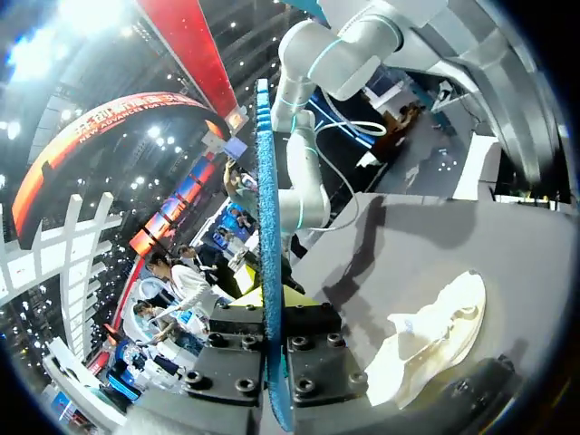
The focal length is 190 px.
Range to the surface at column 344, row 254 (feet)? Number only.
2.3
closer to camera: the surface at column 329, row 120 or the surface at column 267, row 334?
surface at column 267, row 334
What's the distance from my viewpoint to the surface at column 430, row 104 (feet)? Number only.
4.9
Give me the range from the camera to the surface at column 245, row 163. (in feet) Number only.
7.1
how far away is the surface at column 202, row 92 from the camera in this shot
(in feet) Number only.
13.3
Checking: how far is the surface at column 245, row 163 from the surface at column 430, row 104 (feet)? Number only.
8.0
